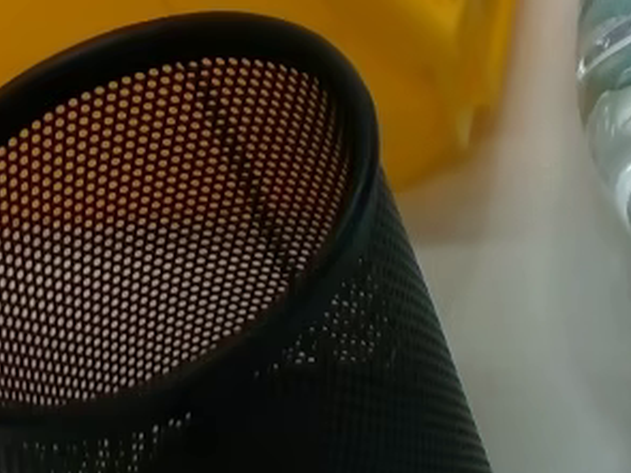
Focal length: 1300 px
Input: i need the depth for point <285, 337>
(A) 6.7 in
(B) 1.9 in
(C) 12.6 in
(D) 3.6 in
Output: (A)
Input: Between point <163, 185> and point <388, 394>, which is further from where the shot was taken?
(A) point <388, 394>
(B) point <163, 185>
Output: (B)
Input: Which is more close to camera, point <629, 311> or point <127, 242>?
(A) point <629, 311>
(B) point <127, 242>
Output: (B)
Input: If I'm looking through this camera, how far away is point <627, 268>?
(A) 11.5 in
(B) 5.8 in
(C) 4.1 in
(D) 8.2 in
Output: (A)
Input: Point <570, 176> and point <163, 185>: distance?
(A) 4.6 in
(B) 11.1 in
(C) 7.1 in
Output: (A)
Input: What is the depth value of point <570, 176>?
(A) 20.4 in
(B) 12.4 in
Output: (B)
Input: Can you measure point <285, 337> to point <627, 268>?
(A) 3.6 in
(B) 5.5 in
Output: (B)
